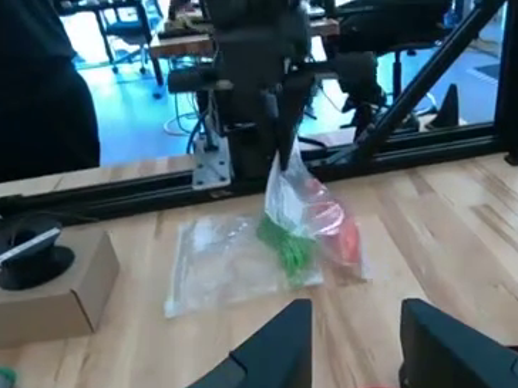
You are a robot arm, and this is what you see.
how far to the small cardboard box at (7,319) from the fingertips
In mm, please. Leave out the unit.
409
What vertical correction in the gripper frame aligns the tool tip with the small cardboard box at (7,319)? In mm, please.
down by 144
